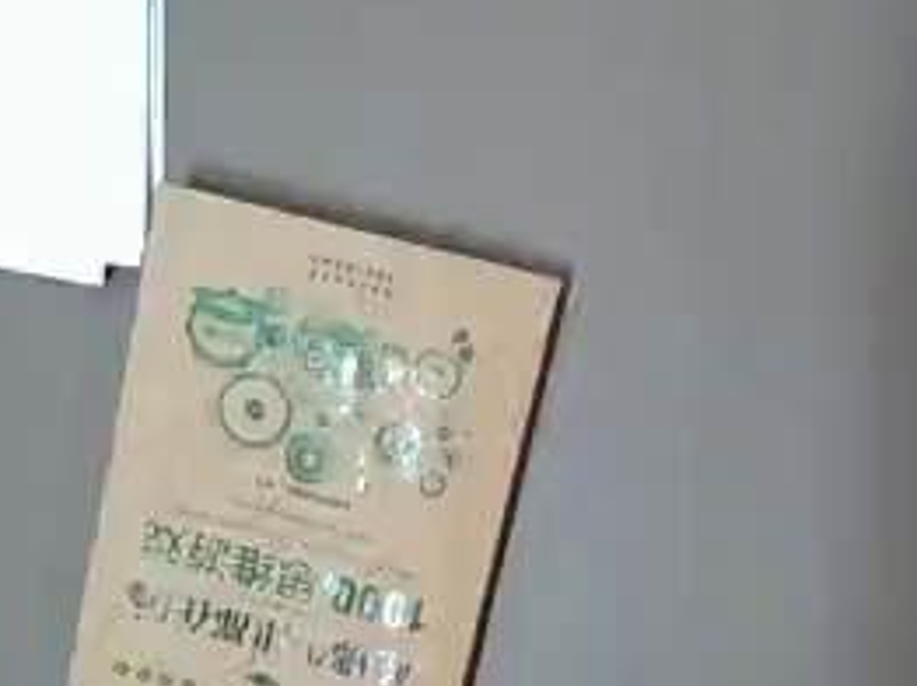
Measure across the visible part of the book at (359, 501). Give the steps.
Actual size ~ 17.1 cm
Edge pixels: (118, 444), (503, 535)
Size in the image = sqrt((503 - 118)**2 + (535 - 444)**2) = 396 px
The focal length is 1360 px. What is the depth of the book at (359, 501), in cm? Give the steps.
Depth = focal length * actual size / size in the image = 1360 * 17.1 / 396 = 58.7 cm
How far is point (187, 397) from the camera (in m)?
0.576
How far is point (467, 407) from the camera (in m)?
0.569
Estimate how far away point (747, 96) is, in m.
0.559
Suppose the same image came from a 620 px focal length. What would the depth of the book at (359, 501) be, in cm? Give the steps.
Depth = focal length * actual size / size in the image = 620 * 17.1 / 396 = 26.8 cm
